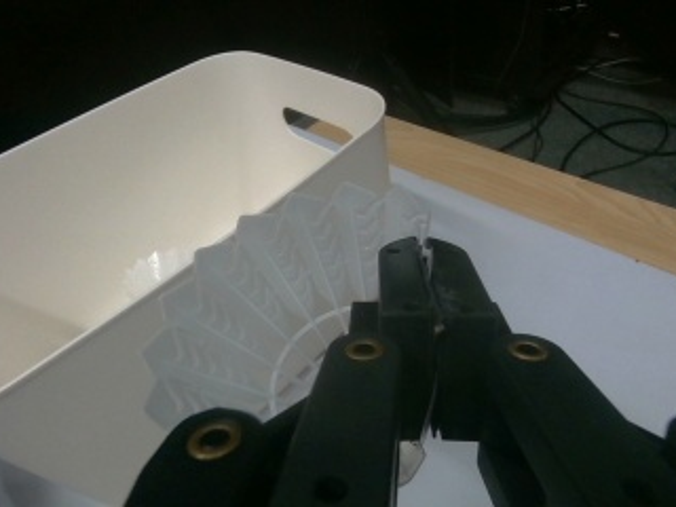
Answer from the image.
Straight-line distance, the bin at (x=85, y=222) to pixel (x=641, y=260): 42.5cm.
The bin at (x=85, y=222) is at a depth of 34.3cm.
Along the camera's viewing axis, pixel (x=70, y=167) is 32.0cm out.
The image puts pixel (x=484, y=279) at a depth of 34.4cm.
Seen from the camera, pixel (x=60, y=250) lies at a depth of 33.8cm.
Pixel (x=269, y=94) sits 35.5cm from the camera.
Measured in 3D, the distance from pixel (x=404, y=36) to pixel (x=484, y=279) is 125.6cm.
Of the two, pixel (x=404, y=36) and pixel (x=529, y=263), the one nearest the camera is pixel (x=529, y=263).
